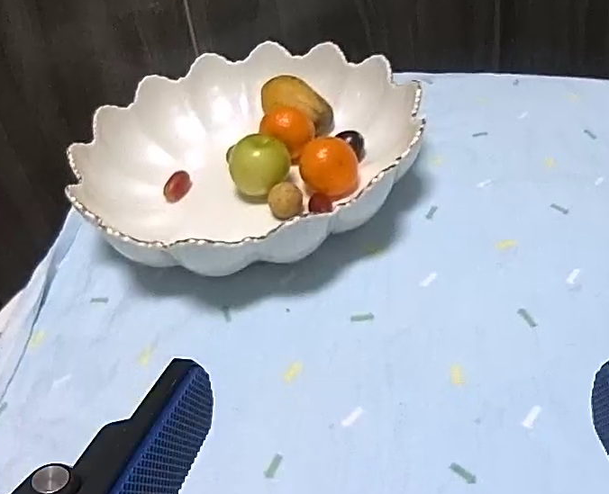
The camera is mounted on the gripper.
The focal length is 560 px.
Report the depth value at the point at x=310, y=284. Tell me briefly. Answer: The z-distance from the camera to the point at x=310, y=284 is 37.4 cm.
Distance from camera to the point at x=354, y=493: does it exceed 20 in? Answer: No.
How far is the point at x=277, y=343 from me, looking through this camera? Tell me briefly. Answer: The point at x=277, y=343 has a depth from the camera of 34.0 cm.
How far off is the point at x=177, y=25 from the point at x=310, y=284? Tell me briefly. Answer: The point at x=310, y=284 and the point at x=177, y=25 sit about 39.9 cm from each other.
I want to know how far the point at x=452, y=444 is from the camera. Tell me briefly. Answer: Relative to the camera, the point at x=452, y=444 sits at a depth of 26.7 cm.
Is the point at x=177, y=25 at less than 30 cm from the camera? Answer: No.
